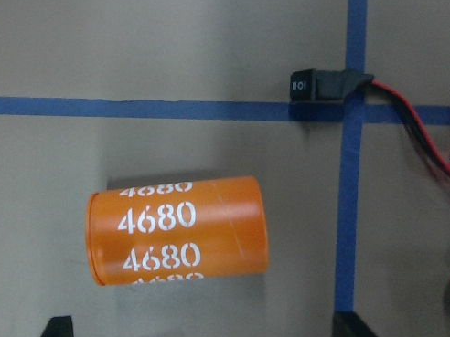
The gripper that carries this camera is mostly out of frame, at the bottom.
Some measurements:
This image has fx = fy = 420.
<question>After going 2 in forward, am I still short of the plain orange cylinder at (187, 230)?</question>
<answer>no</answer>
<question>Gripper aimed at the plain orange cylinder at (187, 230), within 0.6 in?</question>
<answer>no</answer>
